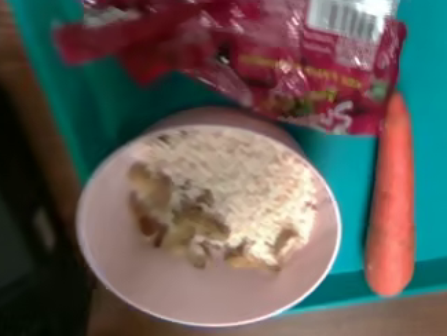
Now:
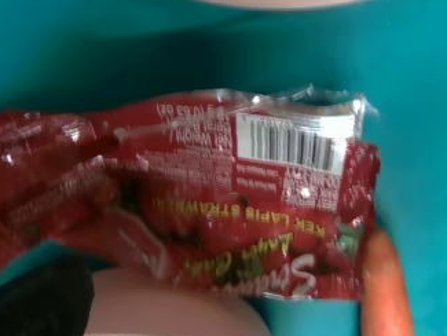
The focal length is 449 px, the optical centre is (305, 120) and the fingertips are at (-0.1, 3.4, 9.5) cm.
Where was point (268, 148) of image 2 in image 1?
[329, 20]
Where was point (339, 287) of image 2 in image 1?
[368, 125]
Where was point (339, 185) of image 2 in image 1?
[375, 51]
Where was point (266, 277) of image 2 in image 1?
[316, 115]
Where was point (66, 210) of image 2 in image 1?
[187, 52]
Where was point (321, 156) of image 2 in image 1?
[365, 28]
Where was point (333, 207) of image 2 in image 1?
[369, 67]
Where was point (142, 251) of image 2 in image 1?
[235, 87]
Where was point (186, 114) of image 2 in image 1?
out of view
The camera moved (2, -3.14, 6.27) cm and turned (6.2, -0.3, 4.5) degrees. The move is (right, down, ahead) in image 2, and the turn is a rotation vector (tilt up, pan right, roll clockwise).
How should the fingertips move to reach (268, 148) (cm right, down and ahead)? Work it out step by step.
In image 1: (329, 20)
Lens distortion: small
With the camera's turn undone = (329, 20) rotated by (-6.2, 0.3, -4.5) degrees = (325, 68)
Parallax in y = 68 - 148 = -80 px
Pixels from centre = 68 - 120 = -52 px
Depth = (focal length * move down - pixels from centre * move ahead) / parallax = (449 * (-3.14) - (-52) * 6.27) / (-80) = (-1409.86 - (-326.04)) / (-80) = -1083.82 / (-80) = 13.5 cm
Right of the camera = (x - centre x) * depth / focal length = (268 - 305) * 13.5 / 449 = -1.1 cm
Down from the camera = (y - centre y) * depth / focal length = (148 - 120) * 13.5 / 449 = 0.8 cm
From the fingertips = (right, down, depth) - fingertips = (-1.1, 0.8, 13.5) - (-0.1, 3.4, 9.5) = (-1.0, -2.6, 4.0) cm
Would closing now pinch that exact spot? no
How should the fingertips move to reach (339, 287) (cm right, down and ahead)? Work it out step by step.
In image 1: (368, 125)
Lens distortion: small
With the camera's turn undone = (368, 125) rotated by (-6.2, 0.3, -4.5) degrees = (373, 169)
Parallax in y = 169 - 287 = -118 px
Pixels from centre = 169 - 120 = 49 px
Depth = (focal length * move down - pixels from centre * move ahead) / parallax = (449 * (-3.14) - 49 * 6.27) / (-118) = (-1409.86 - 307.23) / (-118) = -1717.09 / (-118) = 14.6 cm
Right of the camera = (x - centre x) * depth / focal length = (339 - 305) * 14.6 / 449 = 1.1 cm
Down from the camera = (y - centre y) * depth / focal length = (287 - 120) * 14.6 / 449 = 5.4 cm
From the fingertips = (right, down, depth) - fingertips = (1.1, 5.4, 14.6) - (-0.1, 3.4, 9.5) = (1.2, 2.0, 5.1) cm
Would closing now pinch that exact spot? no
